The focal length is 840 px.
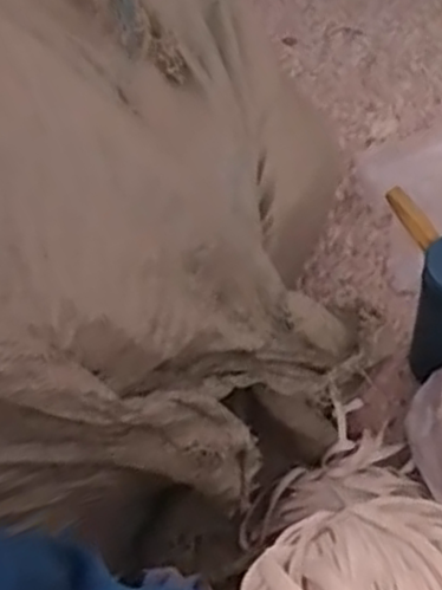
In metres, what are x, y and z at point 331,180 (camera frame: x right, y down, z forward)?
(0.103, -0.107, 0.785)

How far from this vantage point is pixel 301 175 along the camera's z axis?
0.76m

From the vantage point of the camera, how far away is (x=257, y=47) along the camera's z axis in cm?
75.1

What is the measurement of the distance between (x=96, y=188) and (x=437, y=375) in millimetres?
416

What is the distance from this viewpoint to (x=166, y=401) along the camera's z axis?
630mm

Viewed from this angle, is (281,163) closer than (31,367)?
No

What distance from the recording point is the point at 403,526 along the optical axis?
42.3 cm

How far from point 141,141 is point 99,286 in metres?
0.11

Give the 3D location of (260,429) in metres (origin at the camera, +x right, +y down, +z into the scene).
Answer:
(0.038, 0.120, 0.798)

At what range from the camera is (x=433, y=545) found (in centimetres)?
39.8

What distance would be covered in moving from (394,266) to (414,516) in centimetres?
55.9

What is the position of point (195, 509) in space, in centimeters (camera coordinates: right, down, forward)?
(-1.8, 17.6, 75.9)

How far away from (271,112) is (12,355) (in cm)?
33.0

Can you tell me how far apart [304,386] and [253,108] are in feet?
0.80

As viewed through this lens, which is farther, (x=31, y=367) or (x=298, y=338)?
(x=298, y=338)

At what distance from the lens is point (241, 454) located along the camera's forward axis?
0.66 metres

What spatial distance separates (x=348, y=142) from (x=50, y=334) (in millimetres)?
574

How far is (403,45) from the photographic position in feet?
3.54

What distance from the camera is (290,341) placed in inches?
27.95

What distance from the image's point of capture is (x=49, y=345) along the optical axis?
54.5 cm
